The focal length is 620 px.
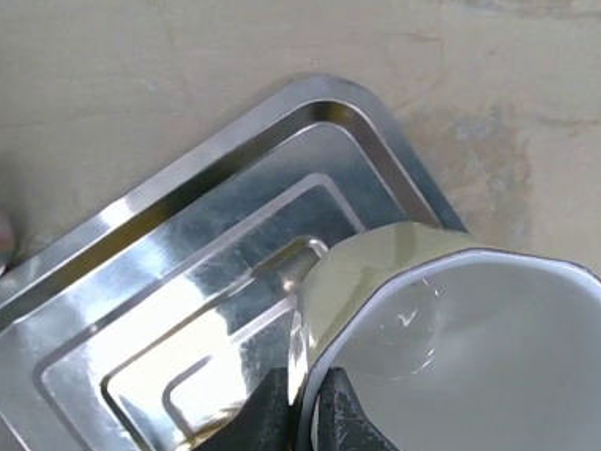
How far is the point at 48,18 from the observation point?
316 mm

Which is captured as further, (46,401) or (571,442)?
(46,401)

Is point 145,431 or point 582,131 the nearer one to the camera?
point 145,431

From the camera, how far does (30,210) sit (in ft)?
1.009

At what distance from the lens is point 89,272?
0.305m

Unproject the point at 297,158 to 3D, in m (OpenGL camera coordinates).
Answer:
(-0.001, 0.033, -0.315)

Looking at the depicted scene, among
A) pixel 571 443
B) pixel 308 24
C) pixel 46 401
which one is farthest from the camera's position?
pixel 308 24

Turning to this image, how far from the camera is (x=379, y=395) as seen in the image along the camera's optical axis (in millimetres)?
204

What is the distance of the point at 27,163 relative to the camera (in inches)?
12.18

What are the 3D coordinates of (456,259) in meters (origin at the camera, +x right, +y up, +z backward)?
(0.033, -0.007, -0.129)

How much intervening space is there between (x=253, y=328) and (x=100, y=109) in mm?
131

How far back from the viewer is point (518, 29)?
1.077 ft

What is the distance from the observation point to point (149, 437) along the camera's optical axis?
0.988 feet

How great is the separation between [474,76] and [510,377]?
0.643 ft

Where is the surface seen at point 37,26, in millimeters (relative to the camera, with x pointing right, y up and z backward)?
(-128, 96, -315)

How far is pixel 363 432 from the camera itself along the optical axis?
0.319 ft

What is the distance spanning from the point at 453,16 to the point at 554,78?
0.208ft

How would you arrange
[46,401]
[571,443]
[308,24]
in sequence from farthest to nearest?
[308,24]
[46,401]
[571,443]

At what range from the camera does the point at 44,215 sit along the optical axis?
1.009ft

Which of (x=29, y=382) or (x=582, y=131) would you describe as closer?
(x=29, y=382)

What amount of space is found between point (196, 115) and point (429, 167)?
121 millimetres

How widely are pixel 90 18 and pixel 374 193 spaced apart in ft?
0.539

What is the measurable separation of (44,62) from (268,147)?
0.380 ft
